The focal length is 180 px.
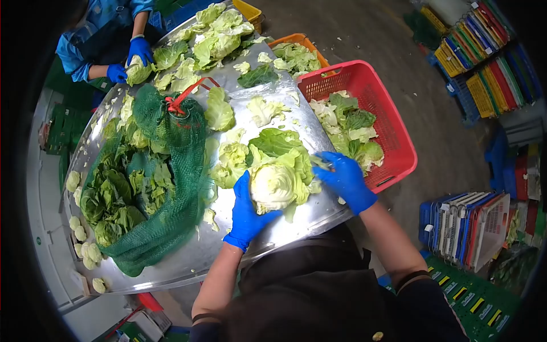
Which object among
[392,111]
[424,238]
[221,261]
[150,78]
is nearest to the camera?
[221,261]

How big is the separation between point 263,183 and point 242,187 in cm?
4.8

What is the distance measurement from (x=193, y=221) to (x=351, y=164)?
0.473 m

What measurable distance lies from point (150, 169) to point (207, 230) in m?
0.318

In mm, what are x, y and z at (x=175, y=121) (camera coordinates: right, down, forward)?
(-300, -137, 385)

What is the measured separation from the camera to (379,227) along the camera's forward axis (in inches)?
11.55

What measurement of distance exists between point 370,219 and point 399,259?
106 mm

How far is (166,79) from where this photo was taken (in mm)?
514

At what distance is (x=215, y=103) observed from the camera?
498mm

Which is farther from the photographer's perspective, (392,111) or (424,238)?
(424,238)

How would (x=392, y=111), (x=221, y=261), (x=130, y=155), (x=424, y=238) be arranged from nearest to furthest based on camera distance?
(x=221, y=261) < (x=130, y=155) < (x=392, y=111) < (x=424, y=238)

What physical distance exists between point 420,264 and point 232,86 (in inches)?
27.86

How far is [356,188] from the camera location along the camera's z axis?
1.095ft

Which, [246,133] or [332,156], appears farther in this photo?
[246,133]

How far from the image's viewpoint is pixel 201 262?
19.08 inches

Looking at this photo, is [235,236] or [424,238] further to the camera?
[424,238]

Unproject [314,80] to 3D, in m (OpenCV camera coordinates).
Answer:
(0.124, -0.445, 0.759)

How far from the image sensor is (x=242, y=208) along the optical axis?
0.380 meters

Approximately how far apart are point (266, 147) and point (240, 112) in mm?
155

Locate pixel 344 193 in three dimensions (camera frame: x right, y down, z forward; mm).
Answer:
(112, 41, 337)

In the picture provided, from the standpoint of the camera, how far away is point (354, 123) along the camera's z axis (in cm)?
90.0

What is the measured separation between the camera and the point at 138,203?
0.488 metres

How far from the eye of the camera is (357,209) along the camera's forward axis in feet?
1.042
